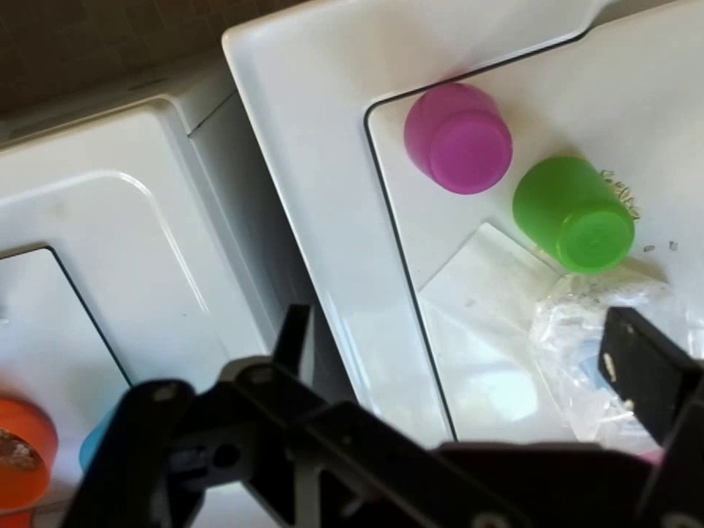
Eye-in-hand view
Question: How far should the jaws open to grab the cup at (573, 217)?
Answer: 6.5 cm.

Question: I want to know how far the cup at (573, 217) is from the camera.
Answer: 37.5 cm.

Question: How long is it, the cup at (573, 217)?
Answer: 10.2 cm.

